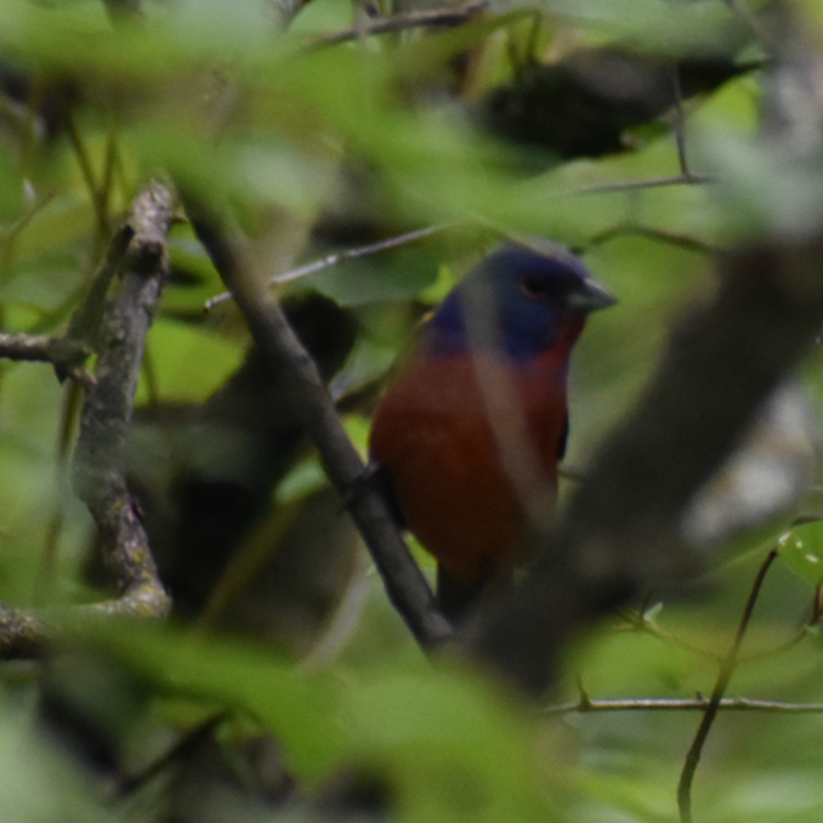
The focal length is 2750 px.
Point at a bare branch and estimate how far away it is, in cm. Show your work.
Position in the image: (119, 407)
Endpoints: (119, 595), (152, 182)
Apparent size = √((152 − 119)² + (595 − 182)²) = 414 px
Physical size ≈ 11.9 cm
Depth = focal length × physical size ÷ apparent size = 2750 × 11.9 ÷ 414 = 79.0 cm
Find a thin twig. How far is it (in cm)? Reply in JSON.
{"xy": [689, 803], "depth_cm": 60.4}
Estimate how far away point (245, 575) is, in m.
1.018
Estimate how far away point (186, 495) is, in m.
1.045
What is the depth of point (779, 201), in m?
0.431
